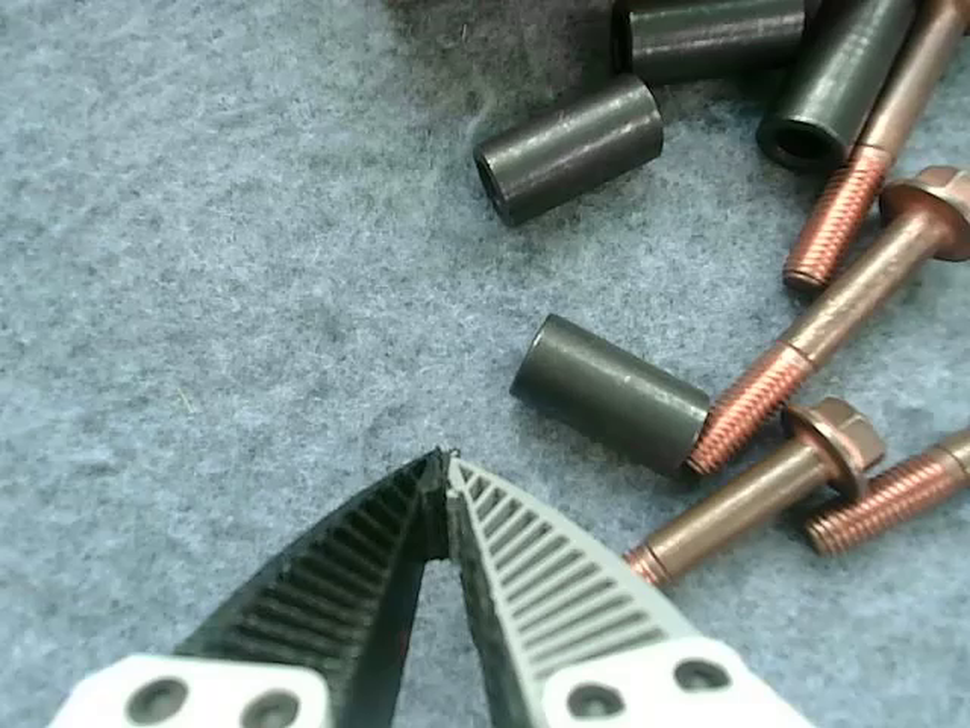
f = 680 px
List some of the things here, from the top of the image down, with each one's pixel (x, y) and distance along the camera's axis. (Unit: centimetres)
1. black metal sleeve: [660, 41]; 13.3 cm
2. black metal sleeve: [822, 108]; 12.8 cm
3. black metal sleeve: [538, 166]; 12.9 cm
4. copper flange bolt: [847, 197]; 13.3 cm
5. copper flange bolt: [926, 216]; 12.8 cm
6. black metal sleeve: [569, 373]; 12.5 cm
7. copper flange bolt: [831, 442]; 12.1 cm
8. copper flange bolt: [916, 486]; 12.6 cm

